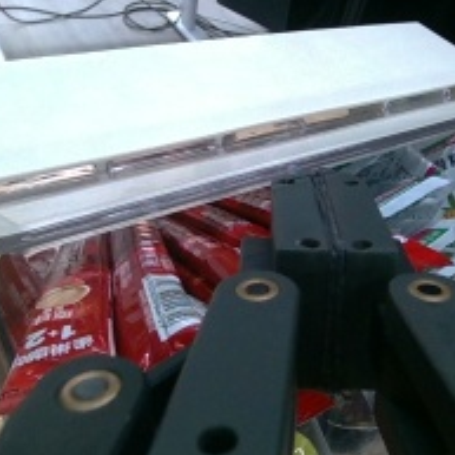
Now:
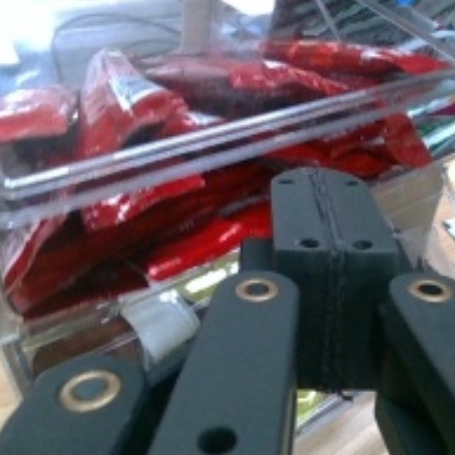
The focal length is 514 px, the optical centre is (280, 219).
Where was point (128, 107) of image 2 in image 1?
[167, 336]
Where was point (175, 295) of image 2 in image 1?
hidden
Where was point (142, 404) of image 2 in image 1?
on the gripper
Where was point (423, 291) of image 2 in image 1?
on the gripper
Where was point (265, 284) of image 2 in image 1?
on the gripper
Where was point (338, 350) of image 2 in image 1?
moved
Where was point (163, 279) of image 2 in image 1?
out of view
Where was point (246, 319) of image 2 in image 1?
on the gripper
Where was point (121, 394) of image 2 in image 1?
on the gripper
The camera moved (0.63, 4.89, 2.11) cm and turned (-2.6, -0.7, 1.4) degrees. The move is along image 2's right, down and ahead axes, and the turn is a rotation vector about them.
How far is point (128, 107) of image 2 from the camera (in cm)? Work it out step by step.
Same point in image 1: (167, 336)
Lens distortion: small
Corrected for the turn = (167, 336) rotated by (2.6, 0.7, -1.4) degrees = (177, 314)
Shift in y = 314 - 107 = 207 px
Pixels from centre = 314 - 219 = 95 px
Depth = (focal length · move down - pixels from centre · move ahead) / shift = (514 · 4.89 - 95 · 2.11) / 207 = (2513.46 - 200.45) / 207 = 2313.01 / 207 = 11.2 cm
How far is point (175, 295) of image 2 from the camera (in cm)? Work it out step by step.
Same point in image 1: hidden, so can't triangulate
Depth ≈ 25.1 cm
